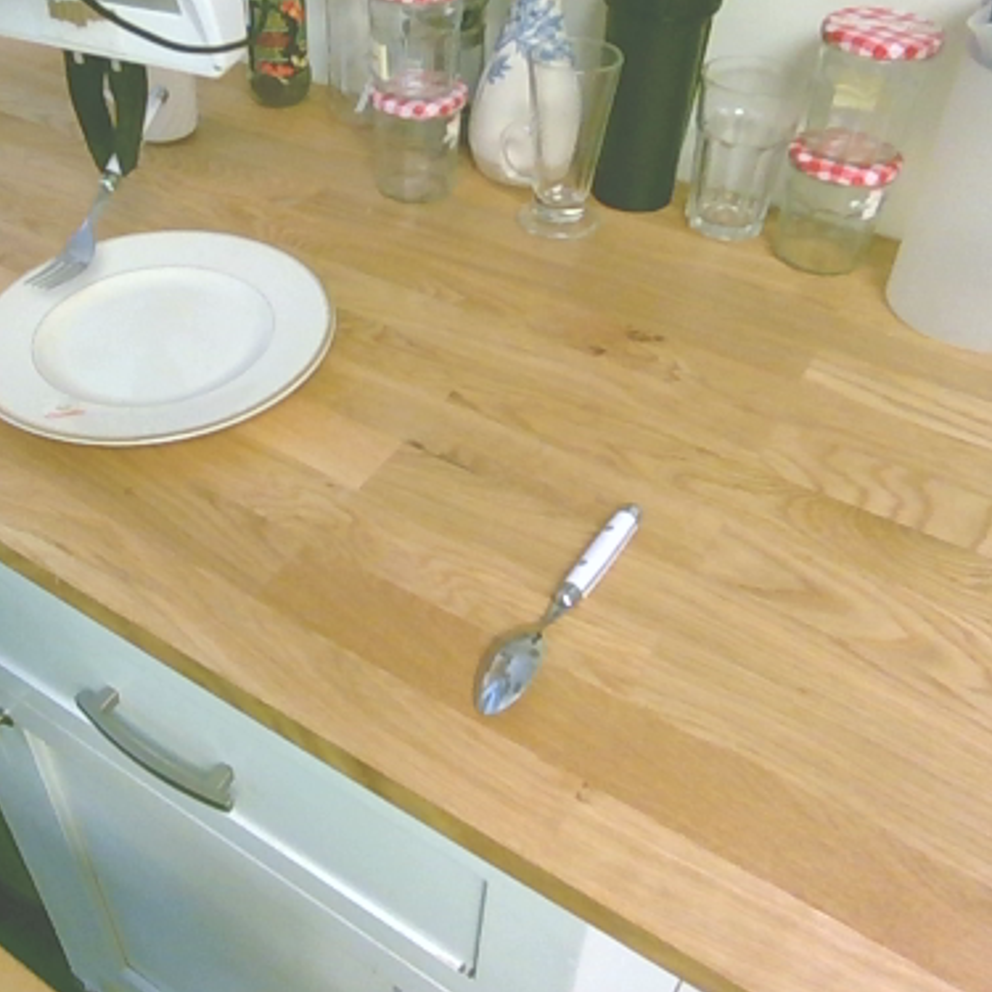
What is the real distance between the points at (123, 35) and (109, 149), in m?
0.102
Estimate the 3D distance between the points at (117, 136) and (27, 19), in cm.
9.4
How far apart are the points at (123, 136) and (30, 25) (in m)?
0.092
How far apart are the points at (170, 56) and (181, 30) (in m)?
0.022
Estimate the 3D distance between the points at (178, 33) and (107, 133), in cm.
11.8
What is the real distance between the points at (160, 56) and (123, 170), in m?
0.110
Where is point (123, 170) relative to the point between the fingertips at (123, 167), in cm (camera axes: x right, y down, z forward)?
0.3, 0.5, -1.3
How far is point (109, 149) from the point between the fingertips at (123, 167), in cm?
2.0
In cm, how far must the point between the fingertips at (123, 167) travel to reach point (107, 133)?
3.2
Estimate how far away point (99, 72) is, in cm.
72.1
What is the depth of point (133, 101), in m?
0.728
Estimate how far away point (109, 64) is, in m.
0.706
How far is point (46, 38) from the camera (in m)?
0.701
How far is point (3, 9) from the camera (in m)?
0.697
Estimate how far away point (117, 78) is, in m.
0.710
